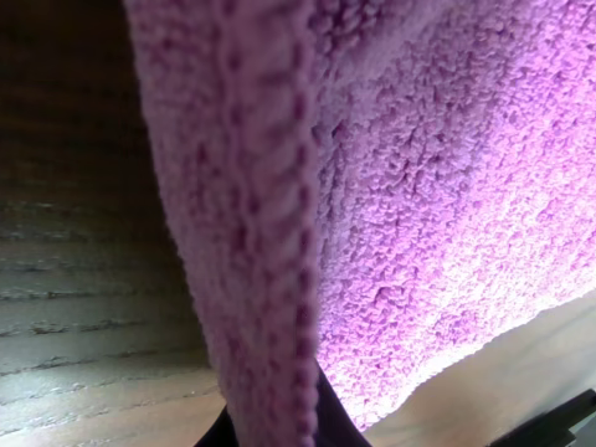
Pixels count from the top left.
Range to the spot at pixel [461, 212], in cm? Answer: about 9.9 cm
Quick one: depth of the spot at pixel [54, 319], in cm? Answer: about 5.9 cm
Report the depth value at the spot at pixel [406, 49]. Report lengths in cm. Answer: about 6.5 cm
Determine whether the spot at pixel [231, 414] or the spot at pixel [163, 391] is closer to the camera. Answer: the spot at pixel [231, 414]
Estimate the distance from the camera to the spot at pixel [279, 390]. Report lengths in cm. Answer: about 6.3 cm
